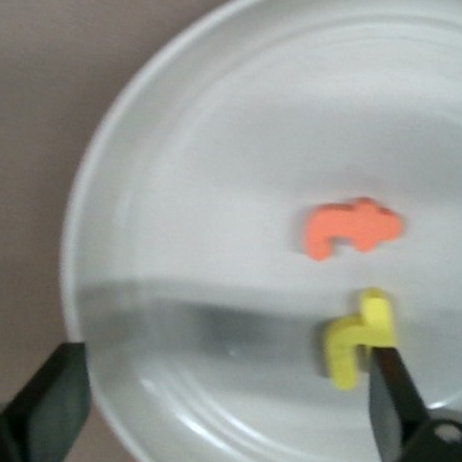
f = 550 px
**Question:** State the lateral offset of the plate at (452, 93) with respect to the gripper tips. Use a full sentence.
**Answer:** The TCP must translate sideways to align with the plate at (452, 93), by 6.8 cm right.

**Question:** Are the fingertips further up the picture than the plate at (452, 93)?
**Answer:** No.

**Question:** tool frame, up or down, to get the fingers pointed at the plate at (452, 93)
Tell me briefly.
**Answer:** It's up.

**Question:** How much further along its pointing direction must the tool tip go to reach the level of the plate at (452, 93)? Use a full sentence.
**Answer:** The approach-axis offset between the TCP and the plate at (452, 93) is 1.5 cm.

